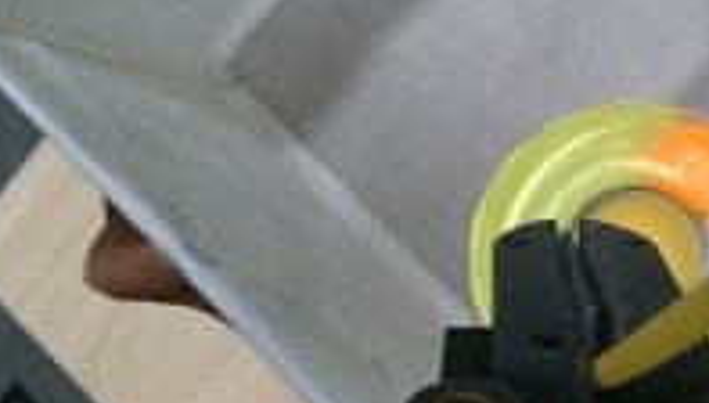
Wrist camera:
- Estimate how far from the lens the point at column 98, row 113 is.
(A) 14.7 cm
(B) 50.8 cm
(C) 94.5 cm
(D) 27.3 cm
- D
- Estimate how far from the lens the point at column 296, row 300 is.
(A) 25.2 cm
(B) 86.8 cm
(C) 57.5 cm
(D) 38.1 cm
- A
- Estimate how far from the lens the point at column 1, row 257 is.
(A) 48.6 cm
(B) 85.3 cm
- A
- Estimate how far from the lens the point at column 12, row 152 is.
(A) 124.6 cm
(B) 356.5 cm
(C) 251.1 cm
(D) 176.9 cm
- A
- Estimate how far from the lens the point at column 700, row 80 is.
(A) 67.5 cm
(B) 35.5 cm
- B
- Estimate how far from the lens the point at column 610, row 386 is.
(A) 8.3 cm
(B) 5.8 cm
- A
